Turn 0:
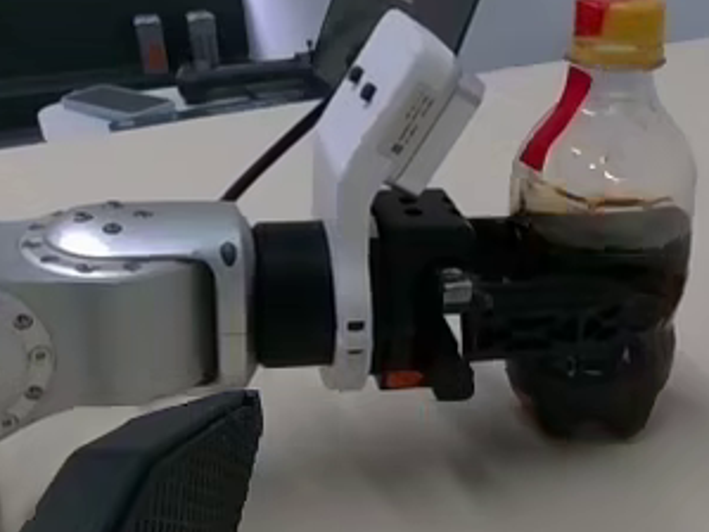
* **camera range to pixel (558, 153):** 12.6 inches.
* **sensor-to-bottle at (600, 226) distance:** 12.4 inches.
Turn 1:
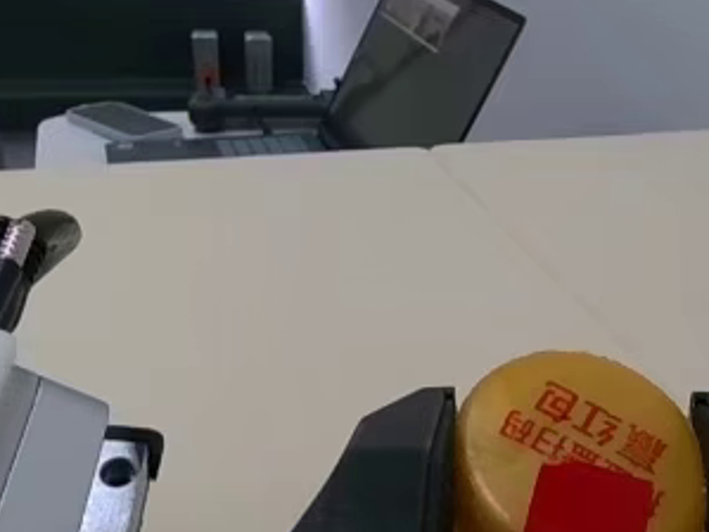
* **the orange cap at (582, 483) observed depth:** 3.3 inches.
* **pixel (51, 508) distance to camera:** 4.6 inches.
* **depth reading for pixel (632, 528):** 3.2 inches.
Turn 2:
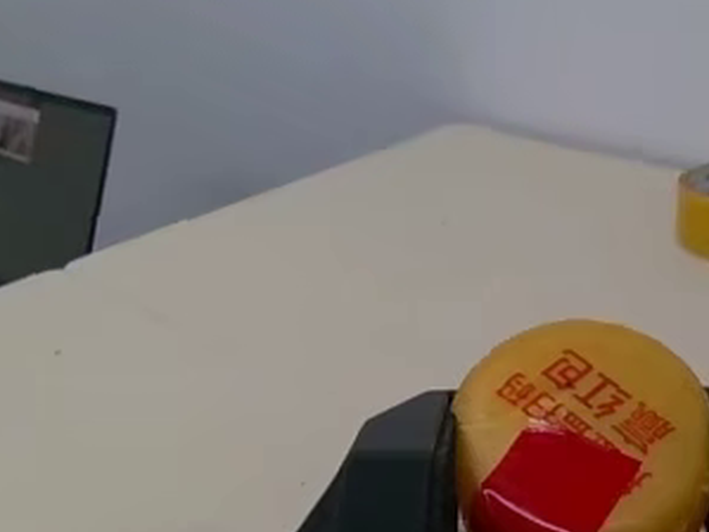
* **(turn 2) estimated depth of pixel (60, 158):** 37.7 inches.
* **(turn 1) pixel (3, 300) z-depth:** 5.3 inches.
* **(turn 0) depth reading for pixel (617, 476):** 13.5 inches.
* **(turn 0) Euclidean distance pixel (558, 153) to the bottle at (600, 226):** 1.2 inches.
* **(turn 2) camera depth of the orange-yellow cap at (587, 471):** 3.2 inches.
